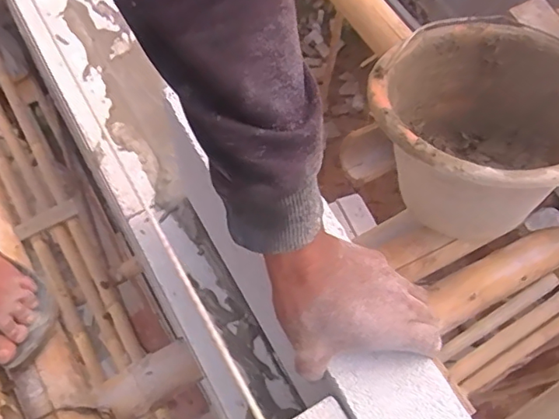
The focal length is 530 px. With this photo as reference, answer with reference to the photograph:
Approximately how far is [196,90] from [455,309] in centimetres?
47.0

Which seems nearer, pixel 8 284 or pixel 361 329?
pixel 361 329

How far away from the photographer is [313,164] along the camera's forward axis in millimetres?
324

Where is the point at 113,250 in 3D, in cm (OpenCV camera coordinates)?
(-77.7, 19.3, 247.7)

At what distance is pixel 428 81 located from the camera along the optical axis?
0.682 meters

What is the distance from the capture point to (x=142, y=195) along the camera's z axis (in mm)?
682

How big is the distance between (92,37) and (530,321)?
2.141m

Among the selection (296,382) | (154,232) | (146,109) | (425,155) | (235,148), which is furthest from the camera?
(146,109)

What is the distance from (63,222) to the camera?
2.430 metres

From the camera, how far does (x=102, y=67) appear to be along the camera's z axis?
2.518 feet

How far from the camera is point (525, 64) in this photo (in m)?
0.628

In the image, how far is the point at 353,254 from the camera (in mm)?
380

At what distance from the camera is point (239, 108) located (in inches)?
11.20

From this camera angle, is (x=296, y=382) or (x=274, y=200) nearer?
(x=274, y=200)

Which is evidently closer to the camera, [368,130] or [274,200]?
[274,200]

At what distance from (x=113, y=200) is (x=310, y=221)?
411 millimetres

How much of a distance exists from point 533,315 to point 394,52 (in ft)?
6.633

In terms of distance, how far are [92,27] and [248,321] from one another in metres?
0.506

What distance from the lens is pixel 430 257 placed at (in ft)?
2.035

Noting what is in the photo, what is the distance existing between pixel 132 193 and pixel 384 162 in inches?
12.81

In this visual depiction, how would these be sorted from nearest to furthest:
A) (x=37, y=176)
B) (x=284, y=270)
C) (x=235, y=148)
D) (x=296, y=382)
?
(x=235, y=148) → (x=284, y=270) → (x=296, y=382) → (x=37, y=176)

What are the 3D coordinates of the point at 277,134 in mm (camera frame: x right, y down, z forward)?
(-1, -42, 301)

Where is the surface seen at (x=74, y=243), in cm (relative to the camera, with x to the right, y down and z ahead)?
(-91.4, 15.2, 236.1)
